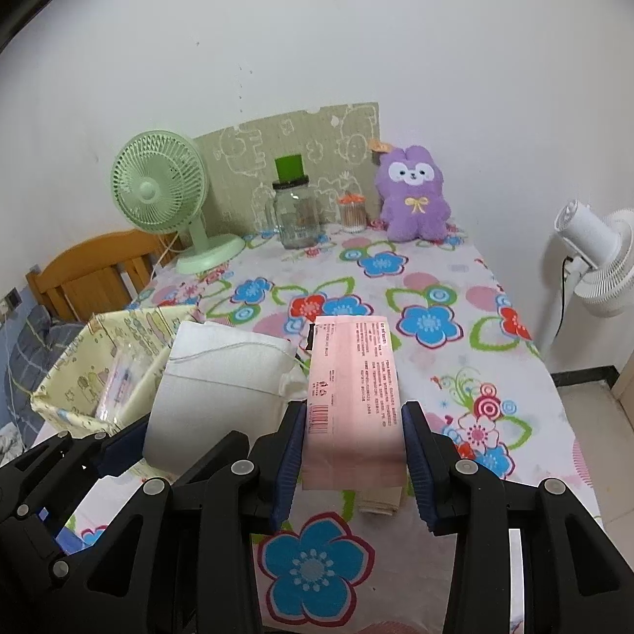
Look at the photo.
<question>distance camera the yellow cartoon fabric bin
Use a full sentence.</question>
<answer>Measured from the camera, the yellow cartoon fabric bin is 281 millimetres away.</answer>
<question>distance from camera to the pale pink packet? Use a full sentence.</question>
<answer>Relative to the camera, the pale pink packet sits at a depth of 108 millimetres.</answer>
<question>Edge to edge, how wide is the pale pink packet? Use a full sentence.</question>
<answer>Measured across, the pale pink packet comes to 37 millimetres.</answer>
